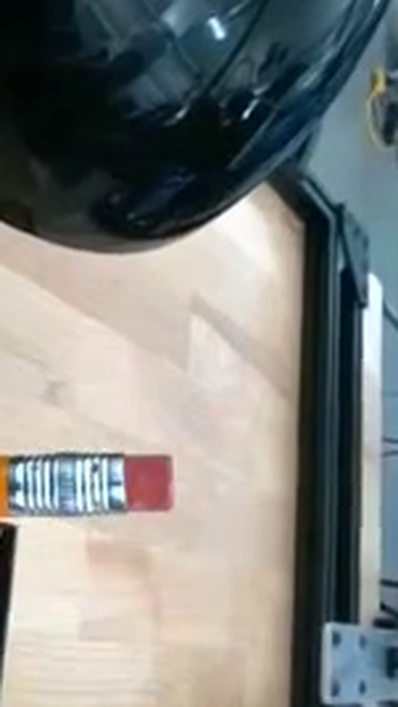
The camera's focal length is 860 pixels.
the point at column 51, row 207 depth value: 149 mm.
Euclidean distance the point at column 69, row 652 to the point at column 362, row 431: 372 mm.
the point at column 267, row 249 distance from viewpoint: 566 mm.
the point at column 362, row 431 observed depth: 665 mm.
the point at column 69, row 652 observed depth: 343 mm.
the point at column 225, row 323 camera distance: 501 mm.
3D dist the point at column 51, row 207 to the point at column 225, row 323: 354 mm.
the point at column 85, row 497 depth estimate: 106 mm.
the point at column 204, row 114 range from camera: 141 mm.
